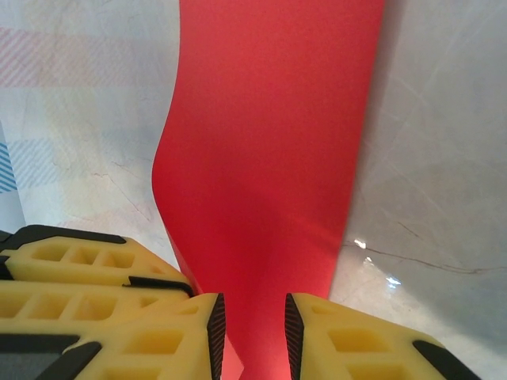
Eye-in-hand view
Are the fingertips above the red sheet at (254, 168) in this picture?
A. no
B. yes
A
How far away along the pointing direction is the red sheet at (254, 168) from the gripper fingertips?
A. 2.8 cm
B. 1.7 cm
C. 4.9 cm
C
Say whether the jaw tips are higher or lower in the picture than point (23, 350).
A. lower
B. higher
B
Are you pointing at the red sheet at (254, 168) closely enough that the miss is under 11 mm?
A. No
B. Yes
A
